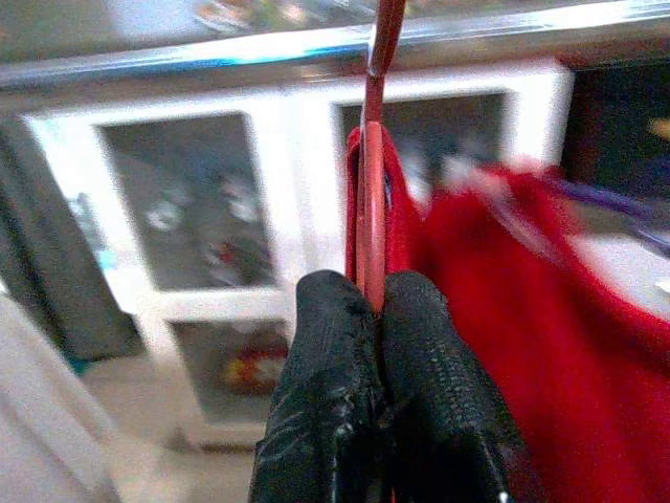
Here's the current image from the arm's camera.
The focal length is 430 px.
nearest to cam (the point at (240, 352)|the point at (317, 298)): the point at (317, 298)
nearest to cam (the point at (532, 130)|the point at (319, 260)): the point at (532, 130)
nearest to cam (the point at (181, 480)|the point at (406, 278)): the point at (406, 278)
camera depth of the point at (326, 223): 69.4 cm
